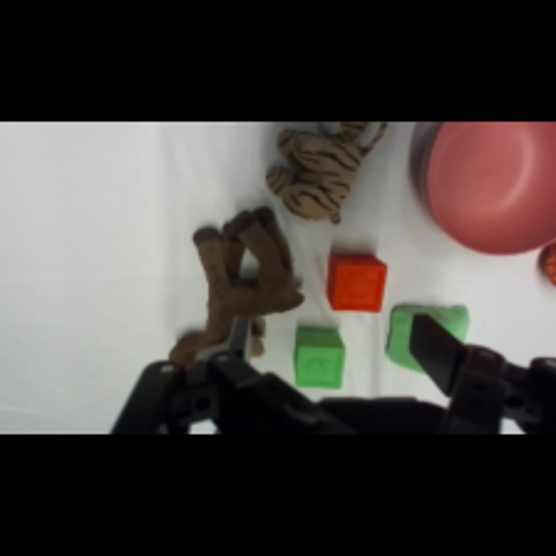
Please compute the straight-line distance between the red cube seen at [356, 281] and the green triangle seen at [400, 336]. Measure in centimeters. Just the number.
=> 11
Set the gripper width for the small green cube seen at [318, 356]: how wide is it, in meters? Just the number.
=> 0.06
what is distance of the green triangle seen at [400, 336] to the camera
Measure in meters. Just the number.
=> 0.38
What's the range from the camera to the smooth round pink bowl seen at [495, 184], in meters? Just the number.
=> 0.35
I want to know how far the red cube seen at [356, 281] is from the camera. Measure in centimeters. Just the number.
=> 34
